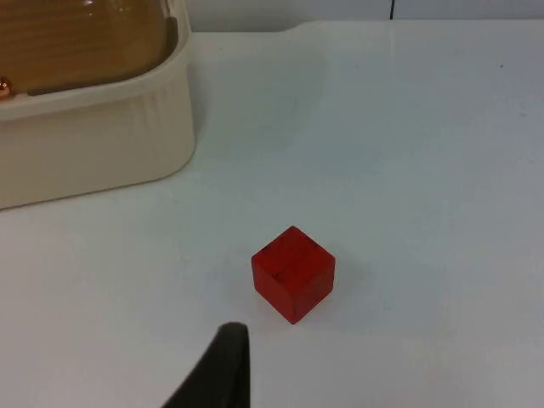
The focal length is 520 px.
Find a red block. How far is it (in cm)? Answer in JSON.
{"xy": [293, 274], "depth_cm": 39.9}
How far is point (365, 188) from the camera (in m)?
0.518
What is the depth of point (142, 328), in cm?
43.1
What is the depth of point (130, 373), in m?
0.406
